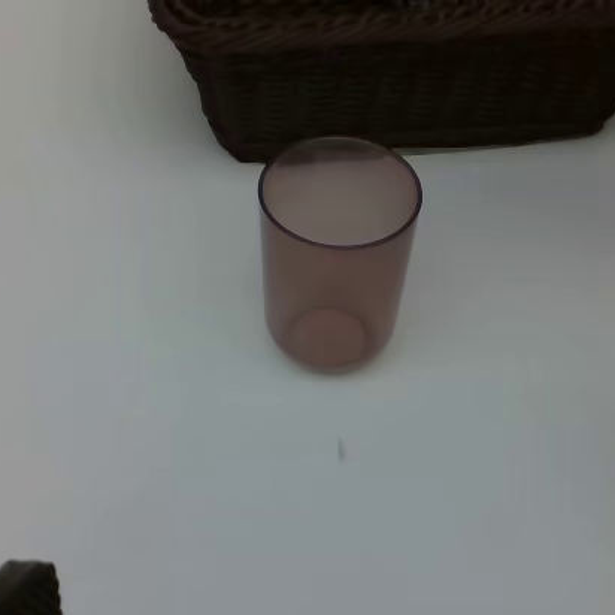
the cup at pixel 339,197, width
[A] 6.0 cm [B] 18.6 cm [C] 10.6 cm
[A]
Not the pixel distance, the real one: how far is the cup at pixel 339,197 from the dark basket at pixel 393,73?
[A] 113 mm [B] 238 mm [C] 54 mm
[A]
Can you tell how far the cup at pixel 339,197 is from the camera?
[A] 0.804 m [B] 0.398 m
[B]
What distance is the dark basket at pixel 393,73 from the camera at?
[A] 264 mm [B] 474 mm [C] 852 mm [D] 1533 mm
[B]
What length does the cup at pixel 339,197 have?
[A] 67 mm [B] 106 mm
[B]
